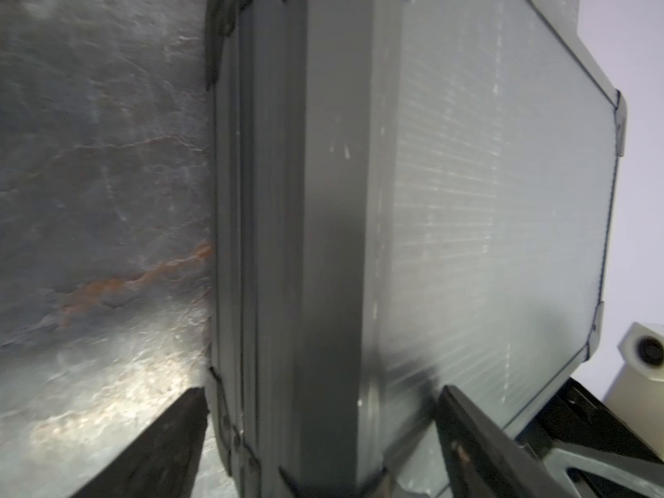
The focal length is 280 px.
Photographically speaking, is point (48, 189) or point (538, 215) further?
point (538, 215)

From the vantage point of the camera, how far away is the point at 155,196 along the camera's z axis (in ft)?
0.399

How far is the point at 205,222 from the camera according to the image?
0.447 feet

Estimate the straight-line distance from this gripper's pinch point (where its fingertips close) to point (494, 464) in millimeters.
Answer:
51

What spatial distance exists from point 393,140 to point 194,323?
124 mm

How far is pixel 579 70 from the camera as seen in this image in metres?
0.157

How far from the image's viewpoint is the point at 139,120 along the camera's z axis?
0.115 metres

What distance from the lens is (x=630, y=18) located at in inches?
18.77

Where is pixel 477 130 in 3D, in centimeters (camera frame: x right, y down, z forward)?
(4.8, -3.7, 9.6)

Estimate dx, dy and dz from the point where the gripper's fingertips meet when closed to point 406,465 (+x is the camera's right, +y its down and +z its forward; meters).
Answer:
(0.028, 0.012, -0.008)

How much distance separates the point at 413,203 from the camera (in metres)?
0.077

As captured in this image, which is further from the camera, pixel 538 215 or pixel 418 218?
pixel 538 215

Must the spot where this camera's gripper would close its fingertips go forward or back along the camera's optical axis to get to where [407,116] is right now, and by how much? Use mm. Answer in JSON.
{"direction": "back", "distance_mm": 24}

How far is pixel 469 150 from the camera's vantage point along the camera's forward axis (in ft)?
0.306

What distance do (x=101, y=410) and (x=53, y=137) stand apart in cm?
10.7

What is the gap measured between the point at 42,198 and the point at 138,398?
89 millimetres

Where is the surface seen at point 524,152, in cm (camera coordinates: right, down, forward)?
(8.0, -3.8, 12.1)

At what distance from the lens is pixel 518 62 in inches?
4.31

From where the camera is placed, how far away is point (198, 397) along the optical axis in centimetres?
8.9

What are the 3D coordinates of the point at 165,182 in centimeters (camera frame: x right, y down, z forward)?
(-7.7, -2.9, 12.4)

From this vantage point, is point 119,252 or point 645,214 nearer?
point 119,252

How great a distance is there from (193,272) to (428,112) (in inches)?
4.73

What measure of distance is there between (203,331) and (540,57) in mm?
194

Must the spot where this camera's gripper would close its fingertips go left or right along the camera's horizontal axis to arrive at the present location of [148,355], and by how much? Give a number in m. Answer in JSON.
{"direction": "left", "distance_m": 0.080}

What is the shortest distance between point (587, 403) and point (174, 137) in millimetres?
316

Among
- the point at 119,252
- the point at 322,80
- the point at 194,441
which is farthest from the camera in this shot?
the point at 119,252

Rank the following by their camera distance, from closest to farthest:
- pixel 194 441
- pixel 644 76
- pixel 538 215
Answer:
pixel 194 441 → pixel 538 215 → pixel 644 76
